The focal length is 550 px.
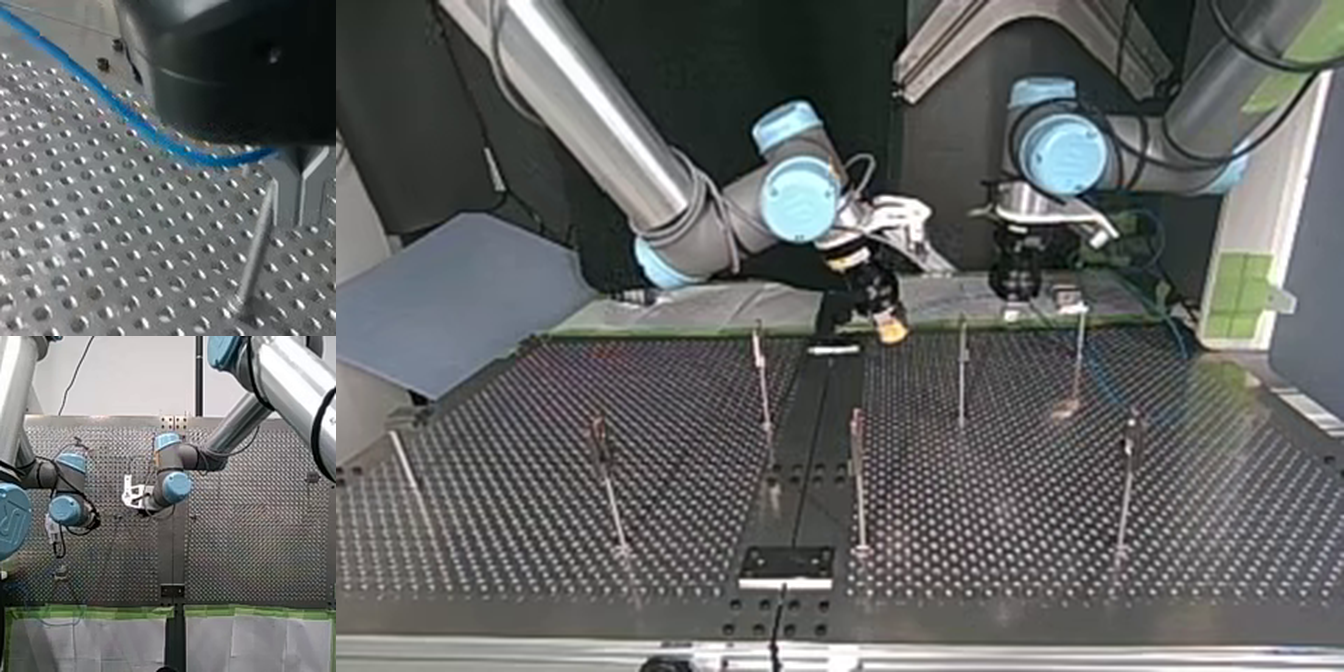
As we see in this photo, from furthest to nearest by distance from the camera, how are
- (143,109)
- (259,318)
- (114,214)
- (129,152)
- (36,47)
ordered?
(36,47) > (143,109) > (129,152) > (114,214) > (259,318)

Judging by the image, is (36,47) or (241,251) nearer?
(241,251)

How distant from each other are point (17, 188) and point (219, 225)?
5.01 inches

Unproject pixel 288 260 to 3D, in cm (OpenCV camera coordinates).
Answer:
(7.4, 5.8, 33.5)

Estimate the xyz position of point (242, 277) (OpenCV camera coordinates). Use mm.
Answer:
(40, 59, 291)

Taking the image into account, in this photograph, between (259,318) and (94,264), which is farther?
(94,264)

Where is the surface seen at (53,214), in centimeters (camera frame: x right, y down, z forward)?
(-6.8, 2.8, 34.8)

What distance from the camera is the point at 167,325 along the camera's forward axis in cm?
29.6

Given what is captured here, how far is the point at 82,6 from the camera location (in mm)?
520

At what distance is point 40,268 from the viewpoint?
0.320 meters

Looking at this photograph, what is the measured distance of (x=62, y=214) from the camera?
34.8 centimetres

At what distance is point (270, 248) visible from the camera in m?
0.336

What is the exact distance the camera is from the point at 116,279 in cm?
31.7

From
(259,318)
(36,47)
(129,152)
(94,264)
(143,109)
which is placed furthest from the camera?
(36,47)

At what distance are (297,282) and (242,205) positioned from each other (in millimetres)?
66

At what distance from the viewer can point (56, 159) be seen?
0.380 metres

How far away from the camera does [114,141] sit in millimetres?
397

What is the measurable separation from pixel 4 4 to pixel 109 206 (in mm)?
245

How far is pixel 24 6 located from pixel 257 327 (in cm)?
35.6

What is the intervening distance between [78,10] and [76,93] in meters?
0.119

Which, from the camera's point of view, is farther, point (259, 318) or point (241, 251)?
point (241, 251)

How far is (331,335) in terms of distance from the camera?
0.296 meters

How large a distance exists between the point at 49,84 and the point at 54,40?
0.194 feet
